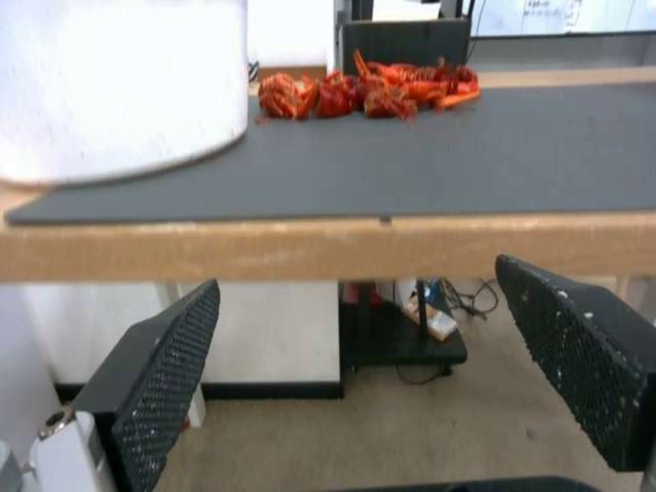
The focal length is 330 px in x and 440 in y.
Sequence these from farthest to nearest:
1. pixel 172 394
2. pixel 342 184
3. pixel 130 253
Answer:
pixel 342 184, pixel 130 253, pixel 172 394

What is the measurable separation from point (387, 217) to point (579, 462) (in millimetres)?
1133

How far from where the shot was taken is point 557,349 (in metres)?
0.086

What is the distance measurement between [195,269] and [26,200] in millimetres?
116

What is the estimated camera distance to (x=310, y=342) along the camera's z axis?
105.0cm

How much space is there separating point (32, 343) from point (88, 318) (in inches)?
7.19

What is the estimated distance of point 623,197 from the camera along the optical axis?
0.171 meters

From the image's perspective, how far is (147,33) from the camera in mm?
185

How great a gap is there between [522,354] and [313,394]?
0.793m

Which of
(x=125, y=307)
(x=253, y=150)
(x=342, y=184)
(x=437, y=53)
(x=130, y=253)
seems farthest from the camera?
(x=125, y=307)

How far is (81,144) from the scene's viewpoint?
19.4 centimetres

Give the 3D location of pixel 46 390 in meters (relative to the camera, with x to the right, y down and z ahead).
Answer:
(-0.938, 0.354, 1.095)

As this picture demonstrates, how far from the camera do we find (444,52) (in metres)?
0.603

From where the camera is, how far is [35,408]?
1.055 metres

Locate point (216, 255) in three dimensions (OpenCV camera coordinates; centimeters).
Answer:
(-5.4, 0.3, 16.4)

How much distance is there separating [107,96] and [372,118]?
0.235m

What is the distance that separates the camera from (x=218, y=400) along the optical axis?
1119 mm

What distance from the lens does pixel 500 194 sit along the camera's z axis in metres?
0.179

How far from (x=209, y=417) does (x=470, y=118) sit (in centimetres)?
103.9

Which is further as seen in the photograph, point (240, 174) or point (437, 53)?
point (437, 53)

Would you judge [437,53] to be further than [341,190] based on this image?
Yes

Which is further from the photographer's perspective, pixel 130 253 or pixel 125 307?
pixel 125 307

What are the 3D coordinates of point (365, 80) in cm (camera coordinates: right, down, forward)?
(4.4, -14.5, 38.4)
